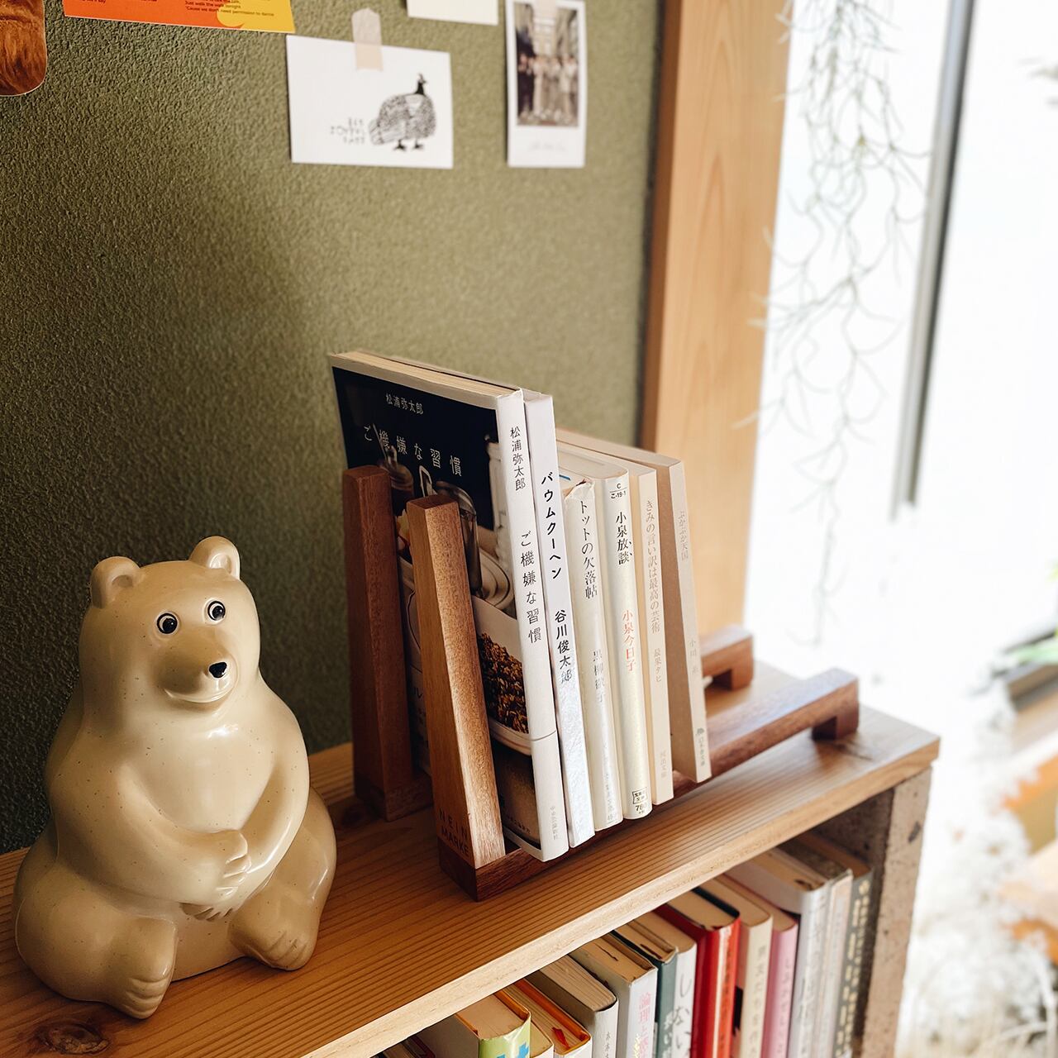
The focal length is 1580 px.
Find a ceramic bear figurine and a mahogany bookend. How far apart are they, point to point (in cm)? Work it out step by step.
Ceramic bear figurine: at (170, 794), depth ≈ 59.4 cm
Mahogany bookend: at (730, 741), depth ≈ 74.5 cm
Difference across the image ≈ 23.0 cm
Depth difference = 74.5 - 59.4 = 15.1 cm
Total distance = √(difference across the image² + depth difference²) = √(23.0² + 15.1²) = 27.5 cm
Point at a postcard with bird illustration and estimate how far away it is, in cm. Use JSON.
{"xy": [369, 106], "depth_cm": 75.0}
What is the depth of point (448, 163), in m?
0.784
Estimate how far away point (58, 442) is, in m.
0.703
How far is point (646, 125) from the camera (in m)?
0.862
